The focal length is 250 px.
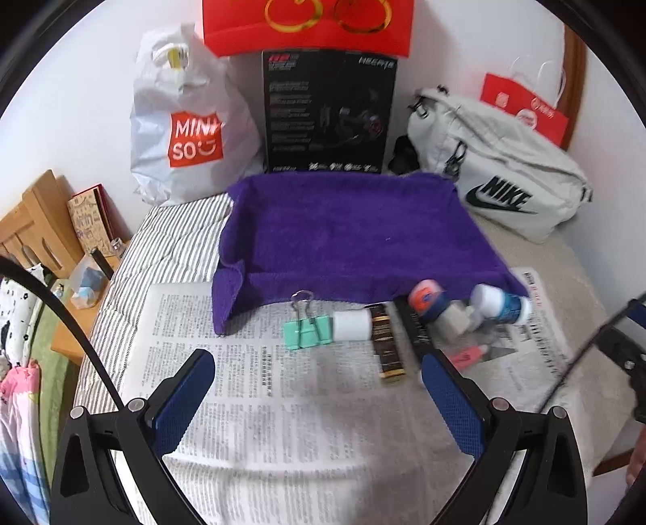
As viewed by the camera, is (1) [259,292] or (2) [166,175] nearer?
(1) [259,292]

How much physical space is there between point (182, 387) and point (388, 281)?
0.651ft

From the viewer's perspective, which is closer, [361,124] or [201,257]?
[201,257]

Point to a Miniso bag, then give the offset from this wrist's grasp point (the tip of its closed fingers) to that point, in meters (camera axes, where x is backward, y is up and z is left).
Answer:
(189,120), offset (-0.125, 0.257, 0.179)

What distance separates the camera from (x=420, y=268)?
280mm

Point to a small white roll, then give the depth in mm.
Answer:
[352, 325], 211 mm

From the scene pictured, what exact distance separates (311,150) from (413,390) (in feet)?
1.265

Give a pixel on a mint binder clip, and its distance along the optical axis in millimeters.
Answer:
(307, 330), 217 millimeters

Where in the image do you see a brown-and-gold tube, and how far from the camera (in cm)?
[388, 347], 21.3 cm

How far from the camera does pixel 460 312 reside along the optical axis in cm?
21.7

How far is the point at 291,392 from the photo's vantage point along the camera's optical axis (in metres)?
0.193

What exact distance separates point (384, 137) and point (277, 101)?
189 mm

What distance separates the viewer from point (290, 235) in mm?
309

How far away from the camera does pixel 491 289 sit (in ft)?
0.732

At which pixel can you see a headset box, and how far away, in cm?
(329, 113), 33.1 cm

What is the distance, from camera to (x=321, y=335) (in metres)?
0.219

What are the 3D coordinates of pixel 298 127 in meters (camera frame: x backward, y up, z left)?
(-0.349, 0.252, 0.033)

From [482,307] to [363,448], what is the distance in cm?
18.4

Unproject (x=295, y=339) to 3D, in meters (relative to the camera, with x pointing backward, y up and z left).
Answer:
(-0.215, -0.052, 0.021)

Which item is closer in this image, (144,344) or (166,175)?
(144,344)

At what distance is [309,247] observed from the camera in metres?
0.296

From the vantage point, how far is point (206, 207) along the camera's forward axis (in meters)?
0.361
